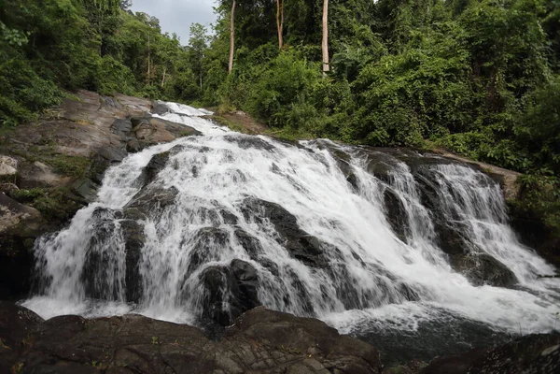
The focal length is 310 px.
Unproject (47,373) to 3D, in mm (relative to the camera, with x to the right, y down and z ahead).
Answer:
(-2410, 1927, 3205)

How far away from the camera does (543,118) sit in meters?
9.42

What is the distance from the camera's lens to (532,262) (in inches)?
321

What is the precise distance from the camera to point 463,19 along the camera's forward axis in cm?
1315

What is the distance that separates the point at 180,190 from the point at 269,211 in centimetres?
252

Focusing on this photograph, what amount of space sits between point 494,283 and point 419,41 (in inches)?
500

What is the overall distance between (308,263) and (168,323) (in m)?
2.93

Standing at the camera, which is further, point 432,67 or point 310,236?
point 432,67

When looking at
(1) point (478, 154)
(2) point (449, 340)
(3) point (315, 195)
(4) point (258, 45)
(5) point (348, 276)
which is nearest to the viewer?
(2) point (449, 340)

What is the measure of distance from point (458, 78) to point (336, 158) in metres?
6.47

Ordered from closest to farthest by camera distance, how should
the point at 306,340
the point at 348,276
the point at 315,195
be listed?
the point at 306,340 → the point at 348,276 → the point at 315,195

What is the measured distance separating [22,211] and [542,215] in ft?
42.0

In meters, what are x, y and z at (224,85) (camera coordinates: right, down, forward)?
(-4.69, -8.55, 26.14)

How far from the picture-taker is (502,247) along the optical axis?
27.9 feet

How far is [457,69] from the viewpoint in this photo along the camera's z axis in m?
12.5

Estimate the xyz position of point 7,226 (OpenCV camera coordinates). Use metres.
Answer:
(-5.41, 0.79, 6.16)

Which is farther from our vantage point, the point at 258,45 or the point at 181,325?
the point at 258,45

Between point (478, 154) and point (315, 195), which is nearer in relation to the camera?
point (315, 195)

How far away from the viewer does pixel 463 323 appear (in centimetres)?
552

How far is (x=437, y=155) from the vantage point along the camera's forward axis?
11.2 m

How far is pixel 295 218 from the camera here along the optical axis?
7398mm

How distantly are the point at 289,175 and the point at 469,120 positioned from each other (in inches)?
306

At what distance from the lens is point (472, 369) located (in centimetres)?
316
